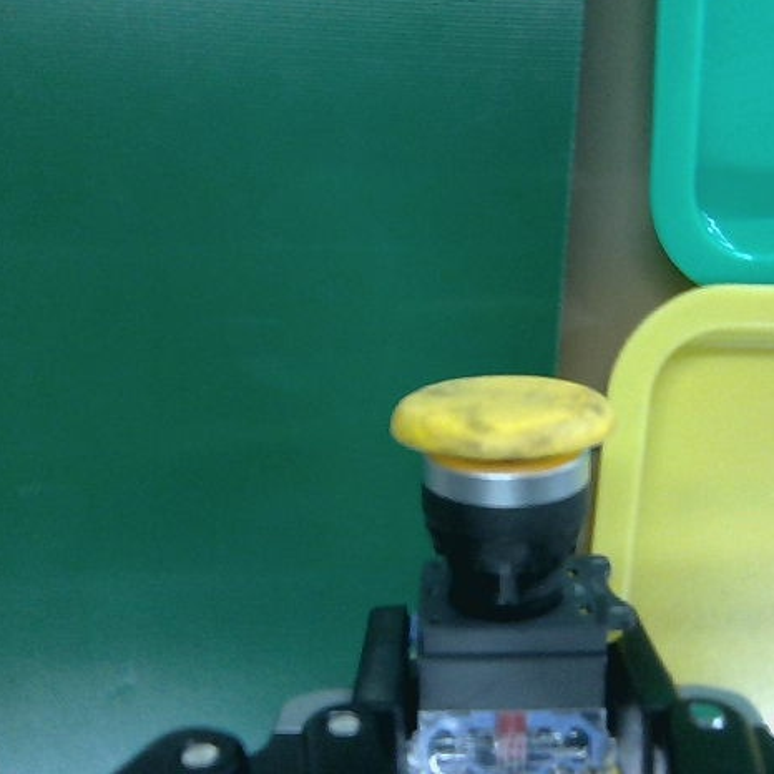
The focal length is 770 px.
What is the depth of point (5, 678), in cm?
21.6
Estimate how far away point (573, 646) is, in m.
0.129
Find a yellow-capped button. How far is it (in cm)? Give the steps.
Location: (484, 417)
Edge pixels: (391, 427), (609, 413)
Apparent size = √((609 - 391)² + (427 - 413)²) = 218 px
True size ≈ 3.9 cm
Distance = focal length · true size / apparent size = 770 · 3.9 / 218 = 13.8 cm
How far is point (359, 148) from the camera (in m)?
0.198
